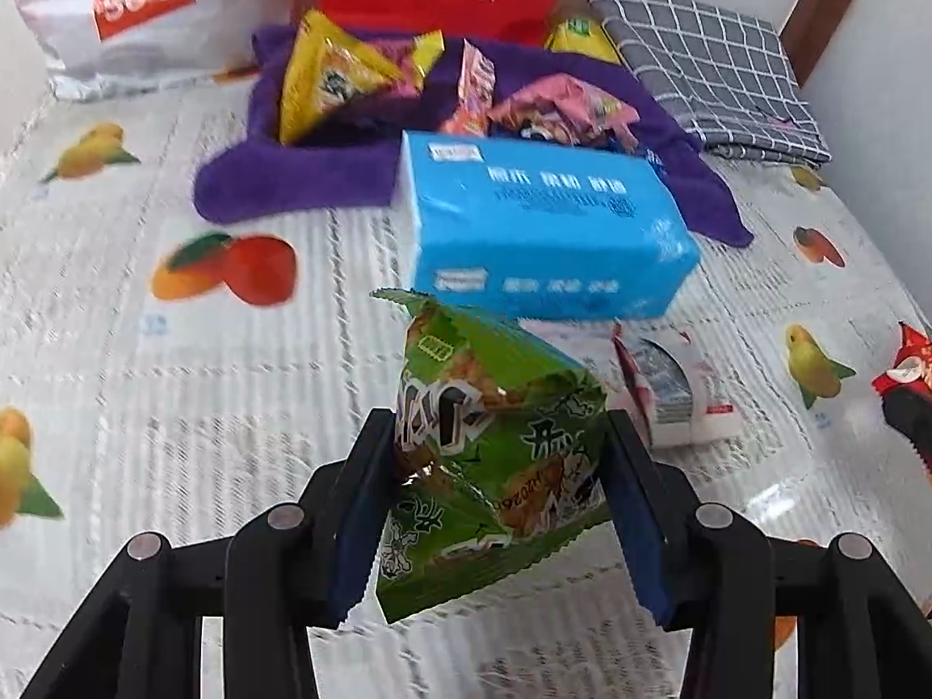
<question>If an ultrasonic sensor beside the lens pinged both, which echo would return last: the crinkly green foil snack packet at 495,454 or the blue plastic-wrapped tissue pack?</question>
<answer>the blue plastic-wrapped tissue pack</answer>
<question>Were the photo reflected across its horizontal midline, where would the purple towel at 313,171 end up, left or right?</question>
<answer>left</answer>
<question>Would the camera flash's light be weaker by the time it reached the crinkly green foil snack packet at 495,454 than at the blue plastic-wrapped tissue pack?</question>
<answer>no</answer>
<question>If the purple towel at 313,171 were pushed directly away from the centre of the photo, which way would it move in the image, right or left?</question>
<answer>left</answer>
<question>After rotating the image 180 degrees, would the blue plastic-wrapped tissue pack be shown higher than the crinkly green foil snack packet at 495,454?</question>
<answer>no</answer>
